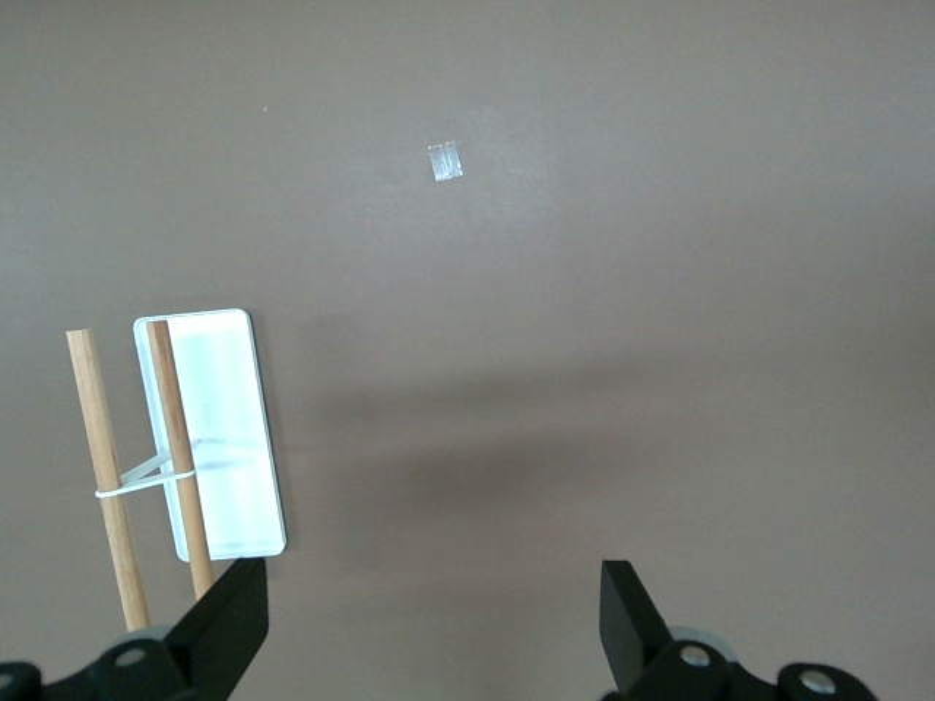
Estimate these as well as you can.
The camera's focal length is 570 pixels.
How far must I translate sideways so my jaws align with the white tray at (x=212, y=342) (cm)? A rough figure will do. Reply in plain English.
About 23 centimetres to the left, I think.
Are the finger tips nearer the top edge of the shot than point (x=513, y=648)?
Yes.
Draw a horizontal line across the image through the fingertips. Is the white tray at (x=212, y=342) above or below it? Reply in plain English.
The white tray at (x=212, y=342) appears above the fingertips in the image.
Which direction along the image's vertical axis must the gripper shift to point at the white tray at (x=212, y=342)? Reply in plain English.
Up, in its own frame.
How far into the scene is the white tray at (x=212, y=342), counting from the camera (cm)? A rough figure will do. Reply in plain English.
Its depth is about 51 centimetres.
